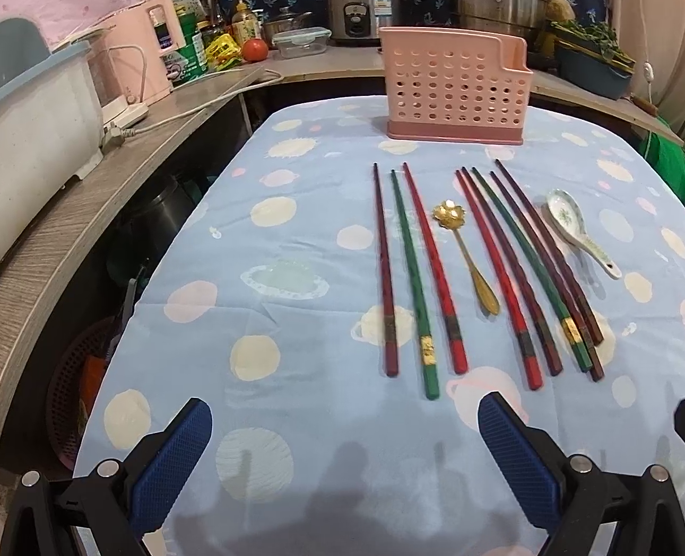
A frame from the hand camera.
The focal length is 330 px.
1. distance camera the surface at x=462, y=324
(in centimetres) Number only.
20.2
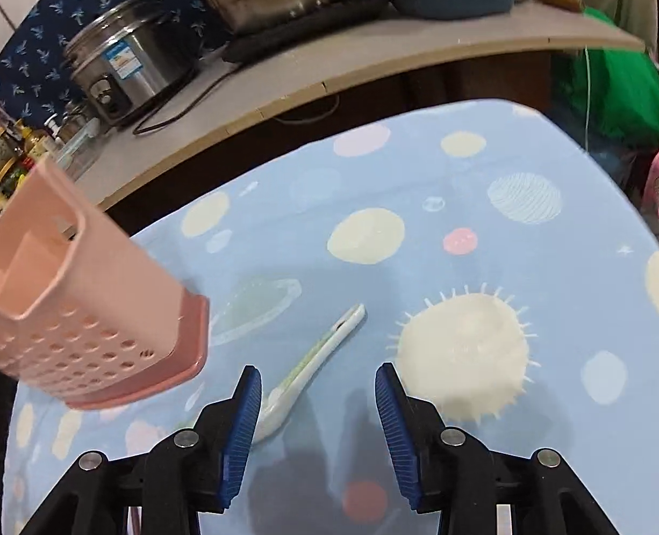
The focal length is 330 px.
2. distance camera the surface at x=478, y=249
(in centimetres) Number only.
16.5
